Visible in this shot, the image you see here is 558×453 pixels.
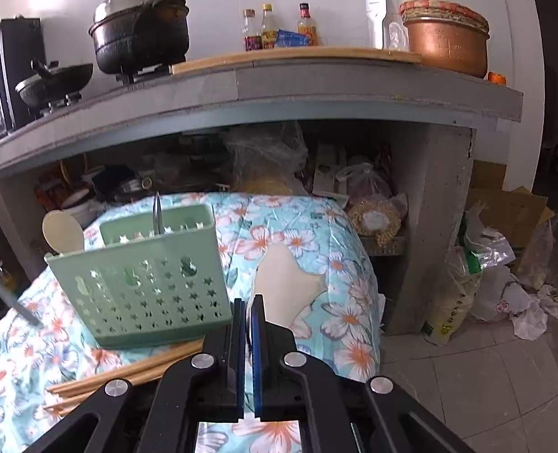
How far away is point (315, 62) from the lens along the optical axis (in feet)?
1.322

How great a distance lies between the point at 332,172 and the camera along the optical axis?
2.624ft

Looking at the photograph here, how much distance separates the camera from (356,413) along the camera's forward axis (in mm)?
63

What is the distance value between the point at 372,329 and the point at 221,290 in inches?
7.72

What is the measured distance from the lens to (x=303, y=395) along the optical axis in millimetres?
68

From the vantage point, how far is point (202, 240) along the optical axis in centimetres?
23.8

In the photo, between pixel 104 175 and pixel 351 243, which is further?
pixel 104 175

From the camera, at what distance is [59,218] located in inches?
9.42

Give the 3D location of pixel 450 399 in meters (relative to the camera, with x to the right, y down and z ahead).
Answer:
(0.526, 0.490, 0.585)

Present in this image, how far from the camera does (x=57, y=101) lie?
2.122 ft

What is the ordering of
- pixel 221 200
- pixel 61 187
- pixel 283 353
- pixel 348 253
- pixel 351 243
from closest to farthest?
pixel 283 353 < pixel 348 253 < pixel 351 243 < pixel 221 200 < pixel 61 187

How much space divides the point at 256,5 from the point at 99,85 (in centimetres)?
73.6

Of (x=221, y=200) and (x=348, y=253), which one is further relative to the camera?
(x=221, y=200)

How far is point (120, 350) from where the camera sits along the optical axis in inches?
10.57

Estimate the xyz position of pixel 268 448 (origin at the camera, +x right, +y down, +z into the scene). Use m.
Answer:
(-0.003, 0.189, 0.182)

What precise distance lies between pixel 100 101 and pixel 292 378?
59.5 cm

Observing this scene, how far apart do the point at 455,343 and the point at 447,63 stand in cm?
82.7

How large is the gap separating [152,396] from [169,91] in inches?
19.68

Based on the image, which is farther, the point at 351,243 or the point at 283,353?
the point at 351,243

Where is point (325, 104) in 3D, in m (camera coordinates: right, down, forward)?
(0.087, -0.218, 0.461)

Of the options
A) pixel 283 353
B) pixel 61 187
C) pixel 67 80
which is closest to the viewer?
pixel 283 353

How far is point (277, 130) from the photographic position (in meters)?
0.628

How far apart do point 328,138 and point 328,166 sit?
17.6 cm
